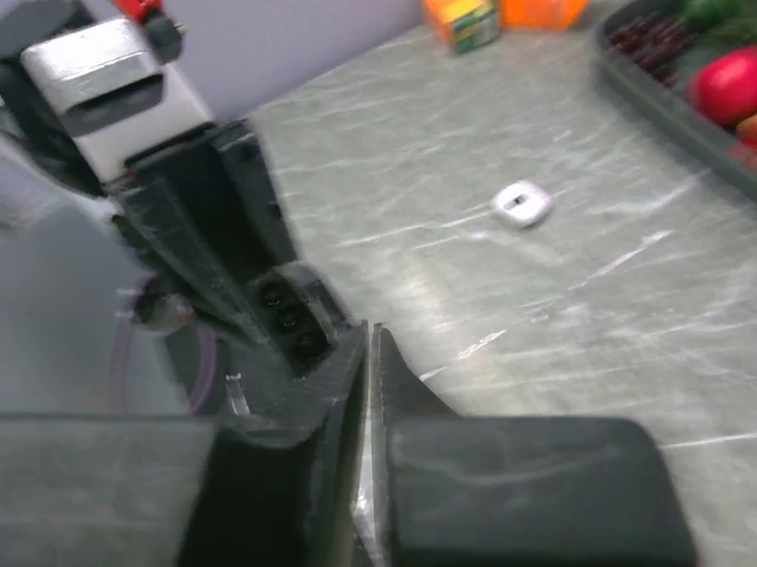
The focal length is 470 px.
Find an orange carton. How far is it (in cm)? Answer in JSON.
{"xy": [466, 24], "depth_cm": 67.2}
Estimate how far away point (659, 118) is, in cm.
54.3
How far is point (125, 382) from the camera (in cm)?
53.2
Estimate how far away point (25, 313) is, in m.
0.61
